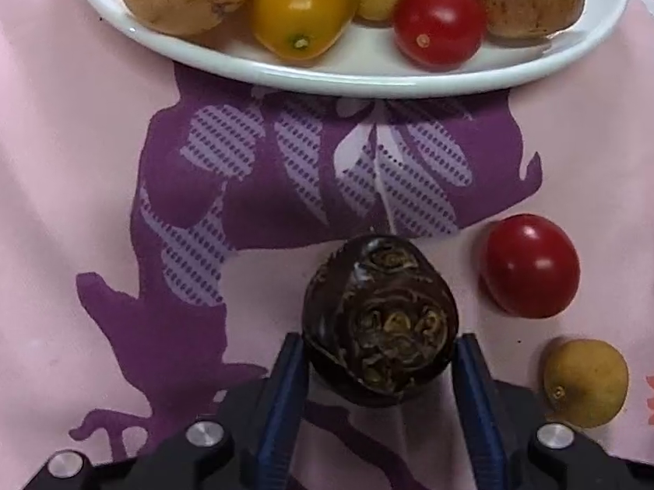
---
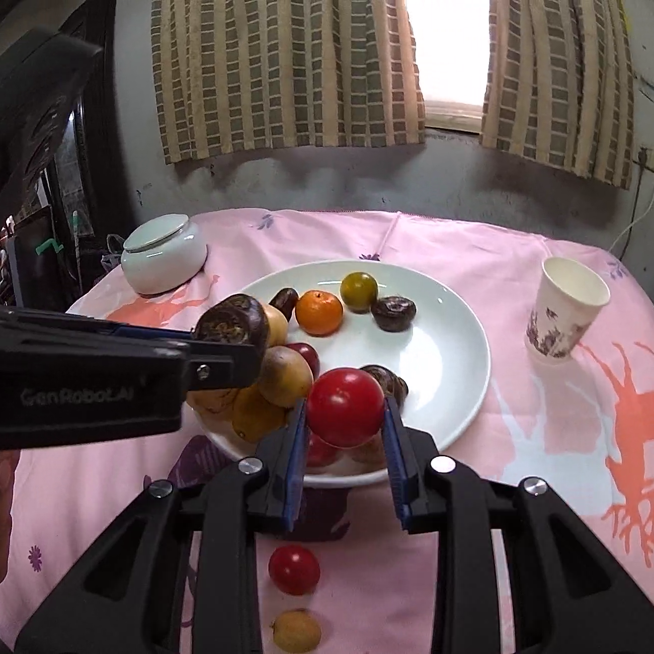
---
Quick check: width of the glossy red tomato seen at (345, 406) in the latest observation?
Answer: roughly 0.028 m
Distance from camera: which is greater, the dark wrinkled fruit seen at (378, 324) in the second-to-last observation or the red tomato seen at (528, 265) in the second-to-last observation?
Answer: the red tomato
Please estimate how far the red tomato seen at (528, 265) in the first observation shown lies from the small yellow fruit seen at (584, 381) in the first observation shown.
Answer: roughly 0.039 m
